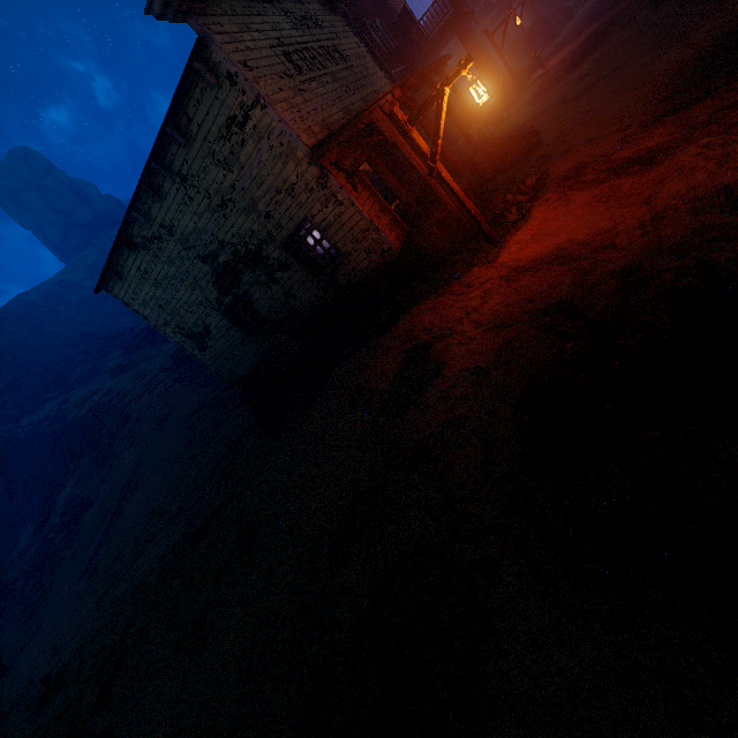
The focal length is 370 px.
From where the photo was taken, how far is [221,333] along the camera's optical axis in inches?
553

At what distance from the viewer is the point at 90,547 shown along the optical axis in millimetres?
18531

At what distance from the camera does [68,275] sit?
60.3 meters

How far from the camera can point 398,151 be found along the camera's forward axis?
42.5 ft

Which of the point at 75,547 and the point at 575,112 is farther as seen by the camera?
the point at 75,547

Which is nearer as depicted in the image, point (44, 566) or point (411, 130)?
point (411, 130)

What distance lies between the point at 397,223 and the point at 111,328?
49.8m

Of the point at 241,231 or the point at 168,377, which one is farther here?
the point at 168,377

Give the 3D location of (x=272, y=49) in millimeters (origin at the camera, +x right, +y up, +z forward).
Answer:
(-2499, 8306, 9578)

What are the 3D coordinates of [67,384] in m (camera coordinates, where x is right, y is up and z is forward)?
(-30.72, -1.59, 37.59)

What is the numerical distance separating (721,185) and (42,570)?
1309 inches

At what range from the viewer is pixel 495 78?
2105 centimetres

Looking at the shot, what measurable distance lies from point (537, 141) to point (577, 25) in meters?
17.8

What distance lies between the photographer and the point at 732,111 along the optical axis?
5.17 metres

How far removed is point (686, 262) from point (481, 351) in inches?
101

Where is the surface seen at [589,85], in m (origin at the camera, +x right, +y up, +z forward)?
(6.59, 8.45, 11.01)

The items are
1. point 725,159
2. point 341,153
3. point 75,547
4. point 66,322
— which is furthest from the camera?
point 66,322

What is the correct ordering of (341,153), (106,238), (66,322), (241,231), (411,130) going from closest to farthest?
(411,130) → (341,153) → (241,231) → (66,322) → (106,238)

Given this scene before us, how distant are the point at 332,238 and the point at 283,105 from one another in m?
3.19

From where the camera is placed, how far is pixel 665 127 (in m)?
6.21

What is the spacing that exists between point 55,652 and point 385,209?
16758 mm

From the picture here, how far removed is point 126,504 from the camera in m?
18.2

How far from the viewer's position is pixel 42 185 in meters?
77.6
